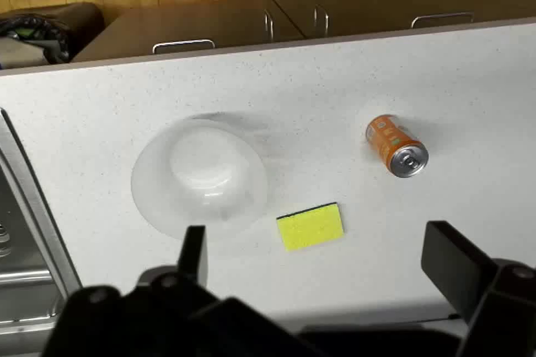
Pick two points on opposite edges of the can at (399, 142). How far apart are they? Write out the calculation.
Real size ≈ 5.0 cm
Opposite edges: (380, 158), (410, 134)
Apparent size = √((410 - 380)² + (158 - 134)²) = 38 px
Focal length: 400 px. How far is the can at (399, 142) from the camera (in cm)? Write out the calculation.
Distance = focal length · real size / apparent size = 400 · 5.0 / 38 = 52.6 cm
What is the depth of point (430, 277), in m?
0.158
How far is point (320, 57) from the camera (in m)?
0.576
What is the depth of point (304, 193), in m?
0.702
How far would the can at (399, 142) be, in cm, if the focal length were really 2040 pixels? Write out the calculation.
Distance = focal length · real size / apparent size = 2040 · 5.0 / 38 = 268.4 cm
